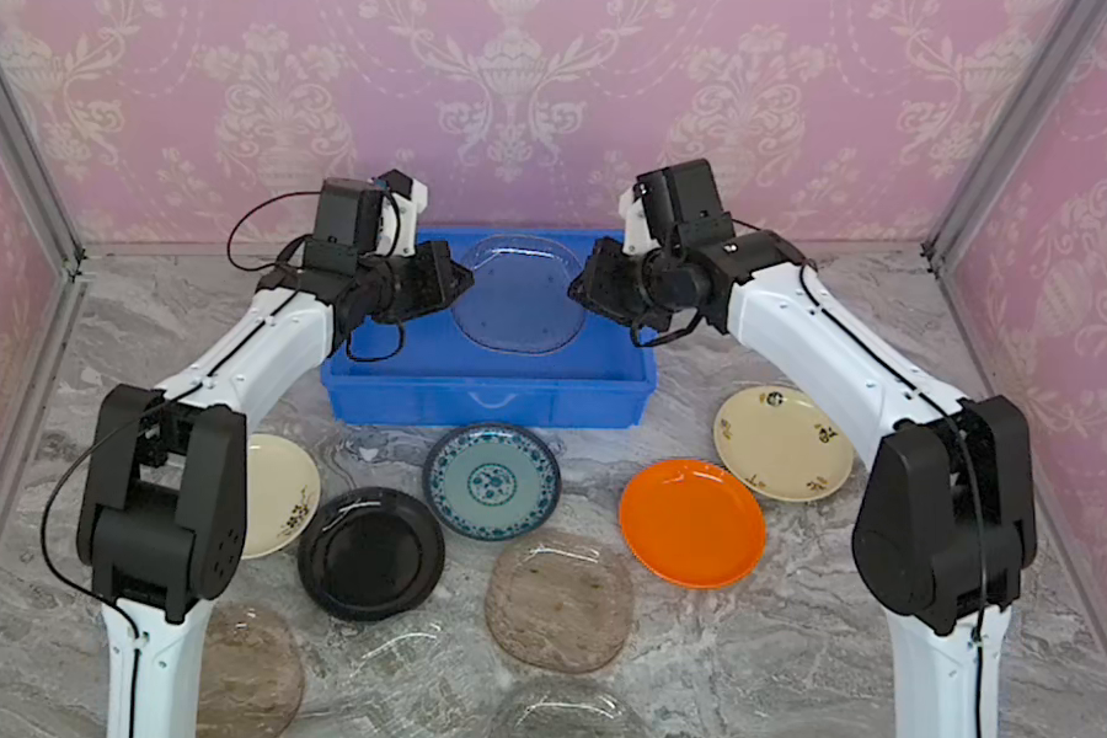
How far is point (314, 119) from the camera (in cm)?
112.0
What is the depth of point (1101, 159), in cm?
97.3
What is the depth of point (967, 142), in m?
1.141
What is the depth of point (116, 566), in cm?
58.5
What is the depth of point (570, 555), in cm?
94.6
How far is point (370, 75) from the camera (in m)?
1.064
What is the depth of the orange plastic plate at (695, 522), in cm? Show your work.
Opposite edges: (695, 456), (695, 589)
Physical span ≈ 13.5 cm
Apparent span = 589 - 456 = 133 px
Focal length ≈ 910 px
Depth = focal length × physical span / apparent span = 910 × 13.5 / 133 = 92.4 cm
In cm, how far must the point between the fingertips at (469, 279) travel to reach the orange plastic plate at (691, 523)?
34.9
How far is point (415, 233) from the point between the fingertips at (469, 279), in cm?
10.5
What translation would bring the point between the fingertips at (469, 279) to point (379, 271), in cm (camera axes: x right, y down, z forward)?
-8.7, 0.0, -12.6
